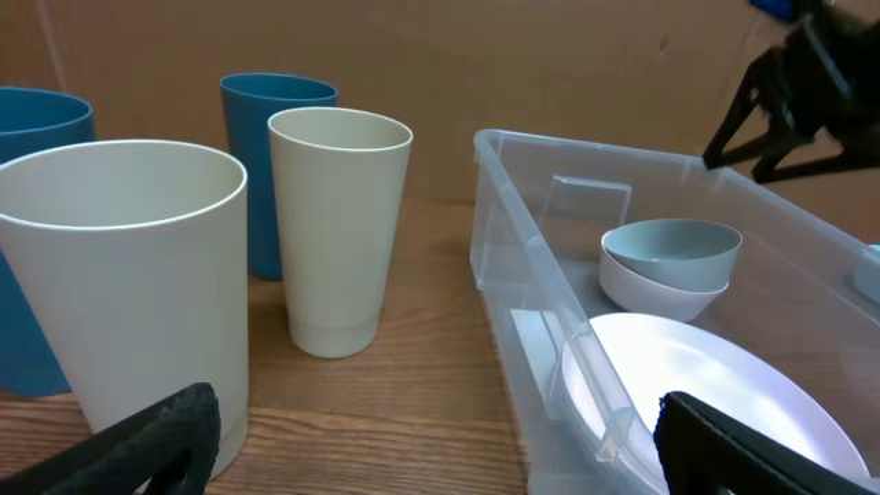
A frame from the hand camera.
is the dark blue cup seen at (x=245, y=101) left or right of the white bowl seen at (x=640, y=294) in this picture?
left
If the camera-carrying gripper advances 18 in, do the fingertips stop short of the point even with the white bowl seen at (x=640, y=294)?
No.
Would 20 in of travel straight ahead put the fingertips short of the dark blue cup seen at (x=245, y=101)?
No.
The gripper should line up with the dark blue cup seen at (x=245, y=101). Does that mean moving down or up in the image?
up
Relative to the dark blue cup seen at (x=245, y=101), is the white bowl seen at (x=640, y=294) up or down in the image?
down
